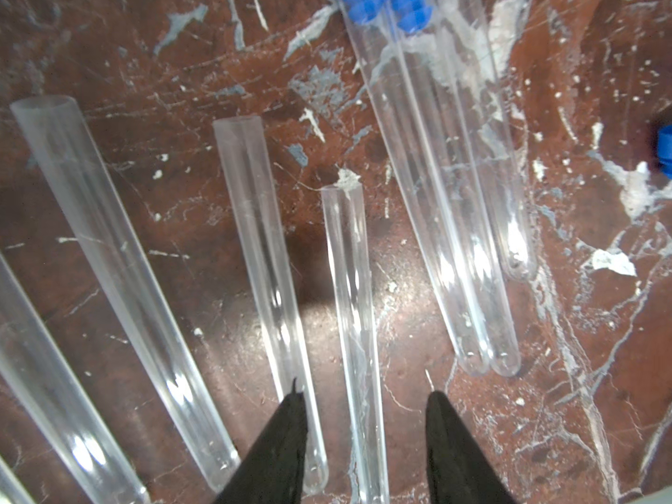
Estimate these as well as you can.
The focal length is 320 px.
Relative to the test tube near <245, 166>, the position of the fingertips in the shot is lower.
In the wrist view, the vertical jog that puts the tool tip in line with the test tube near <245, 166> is 55 mm up.
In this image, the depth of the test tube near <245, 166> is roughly 115 mm.
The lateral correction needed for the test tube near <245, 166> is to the left.
